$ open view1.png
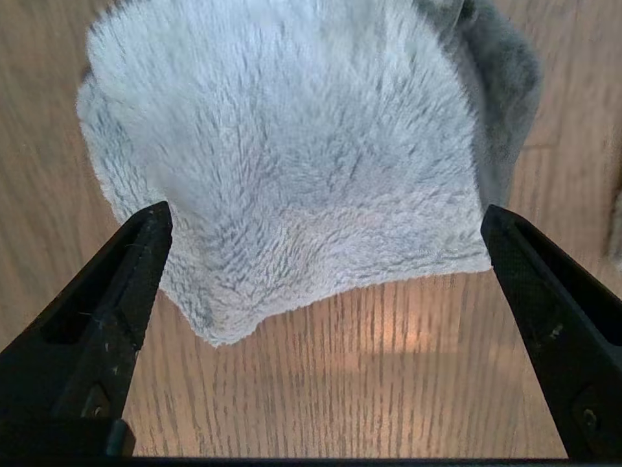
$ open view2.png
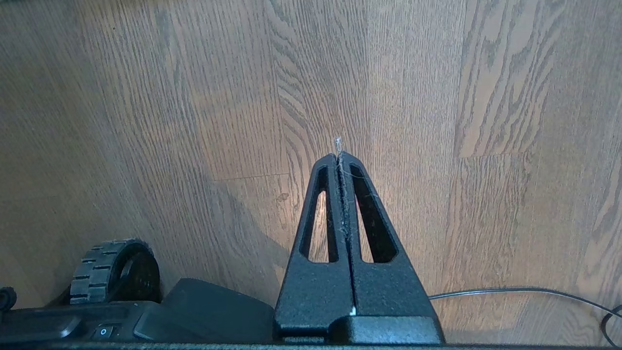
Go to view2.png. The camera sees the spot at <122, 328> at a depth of 0.347 metres.
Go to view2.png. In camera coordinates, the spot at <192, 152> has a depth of 0.470 metres.
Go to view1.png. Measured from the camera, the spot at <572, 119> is 0.160 metres away.
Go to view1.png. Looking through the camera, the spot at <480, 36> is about 0.143 metres away.
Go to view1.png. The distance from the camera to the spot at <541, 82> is 0.154 metres.
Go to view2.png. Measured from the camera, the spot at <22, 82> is 0.429 metres away.
